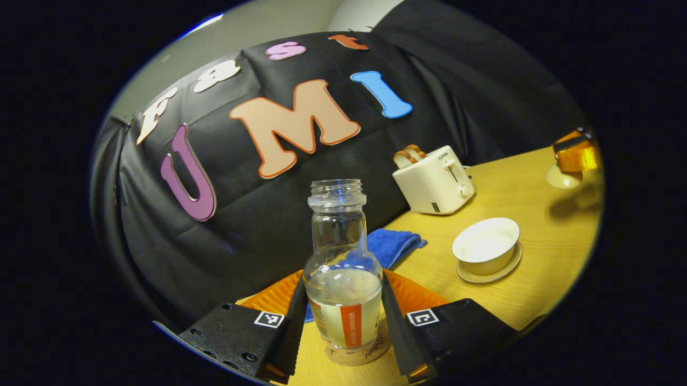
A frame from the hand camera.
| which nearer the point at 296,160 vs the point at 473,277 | The point at 473,277. |
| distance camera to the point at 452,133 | 482 mm. |
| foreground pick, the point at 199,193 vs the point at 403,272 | The point at 403,272. |
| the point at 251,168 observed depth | 460 mm. |
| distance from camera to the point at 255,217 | 463 mm. |
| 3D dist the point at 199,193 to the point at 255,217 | 221 mm. |
